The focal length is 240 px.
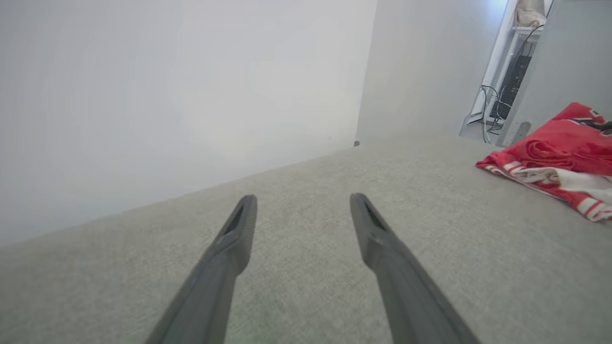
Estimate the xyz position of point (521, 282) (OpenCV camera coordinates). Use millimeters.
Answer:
(157, 86, 161)

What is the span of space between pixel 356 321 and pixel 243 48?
1.360ft

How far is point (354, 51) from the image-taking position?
555 millimetres

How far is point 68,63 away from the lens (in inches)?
10.76

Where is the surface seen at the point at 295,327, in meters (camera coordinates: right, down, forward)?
(-0.006, 0.094, 0.132)

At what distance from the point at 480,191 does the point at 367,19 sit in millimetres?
464

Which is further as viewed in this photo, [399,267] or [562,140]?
[562,140]

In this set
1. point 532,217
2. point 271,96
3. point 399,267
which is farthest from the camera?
point 271,96

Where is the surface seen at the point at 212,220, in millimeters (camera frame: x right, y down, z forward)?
(-86, 52, 216)

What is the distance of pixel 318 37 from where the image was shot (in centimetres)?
48.0

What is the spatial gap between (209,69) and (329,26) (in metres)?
0.269

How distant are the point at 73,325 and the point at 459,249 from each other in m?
0.272

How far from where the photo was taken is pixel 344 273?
6.47 inches

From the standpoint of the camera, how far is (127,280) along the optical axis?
0.519 ft

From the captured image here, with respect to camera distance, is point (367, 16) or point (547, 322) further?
point (367, 16)

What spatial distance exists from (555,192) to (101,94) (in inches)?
23.44

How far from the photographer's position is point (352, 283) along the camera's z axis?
157mm

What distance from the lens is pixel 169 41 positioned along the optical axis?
1.082ft

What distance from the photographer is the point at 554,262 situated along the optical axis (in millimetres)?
178

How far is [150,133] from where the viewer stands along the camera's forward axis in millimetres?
361

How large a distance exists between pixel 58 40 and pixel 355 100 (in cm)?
56.0

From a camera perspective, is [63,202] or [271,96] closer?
[63,202]

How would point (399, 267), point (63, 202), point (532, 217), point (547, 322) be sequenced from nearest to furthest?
point (399, 267) → point (547, 322) → point (532, 217) → point (63, 202)
